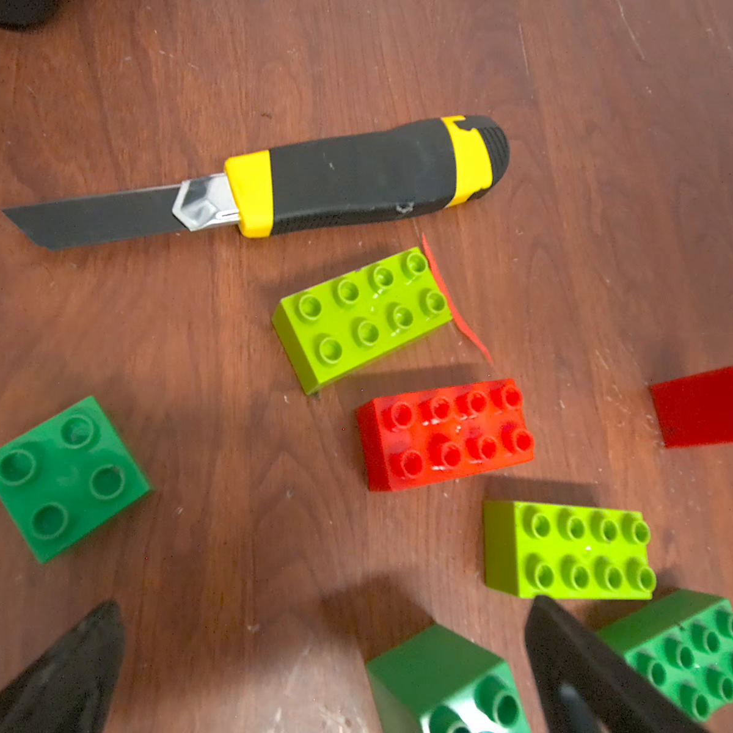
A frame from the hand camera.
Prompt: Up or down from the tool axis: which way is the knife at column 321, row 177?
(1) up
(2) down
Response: (1)

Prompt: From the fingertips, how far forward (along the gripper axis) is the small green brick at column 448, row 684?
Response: 0.6 centimetres.

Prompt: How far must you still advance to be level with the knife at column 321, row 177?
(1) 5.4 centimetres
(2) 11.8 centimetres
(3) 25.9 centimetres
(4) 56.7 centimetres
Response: (2)

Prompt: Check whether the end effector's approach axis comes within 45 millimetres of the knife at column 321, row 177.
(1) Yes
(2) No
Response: (2)

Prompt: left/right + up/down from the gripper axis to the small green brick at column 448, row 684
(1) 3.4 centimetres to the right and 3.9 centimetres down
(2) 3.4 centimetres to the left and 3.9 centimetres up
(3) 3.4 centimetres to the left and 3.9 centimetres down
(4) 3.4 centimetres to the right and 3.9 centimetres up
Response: (1)

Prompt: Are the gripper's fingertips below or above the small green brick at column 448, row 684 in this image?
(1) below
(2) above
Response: (2)

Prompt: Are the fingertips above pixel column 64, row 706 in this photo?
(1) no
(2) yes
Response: (2)

